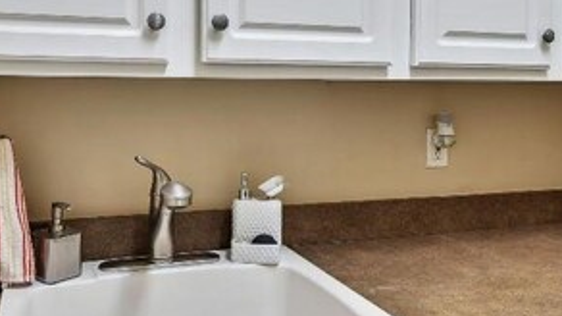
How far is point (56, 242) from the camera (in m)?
1.237
